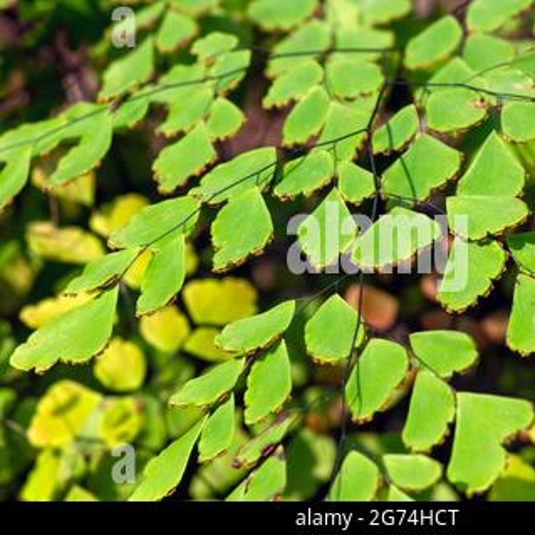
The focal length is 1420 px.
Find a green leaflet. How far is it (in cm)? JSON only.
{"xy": [69, 336], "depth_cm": 22.6}
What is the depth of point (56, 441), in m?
0.294
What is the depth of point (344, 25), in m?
0.290
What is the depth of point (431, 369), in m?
0.229
